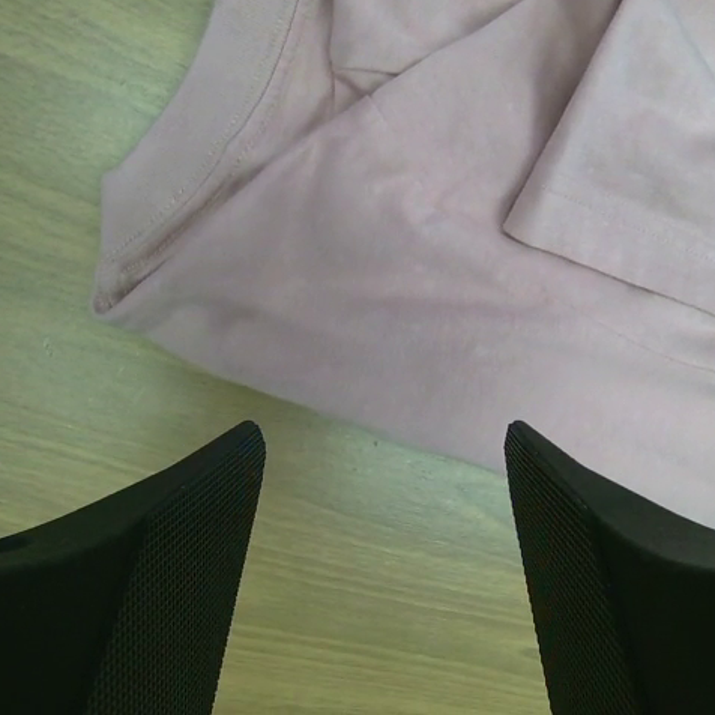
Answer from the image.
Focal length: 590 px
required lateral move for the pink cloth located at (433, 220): right
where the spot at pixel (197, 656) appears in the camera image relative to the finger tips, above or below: below
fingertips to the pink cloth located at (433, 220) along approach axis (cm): 9.1
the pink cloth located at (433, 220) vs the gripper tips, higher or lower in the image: higher
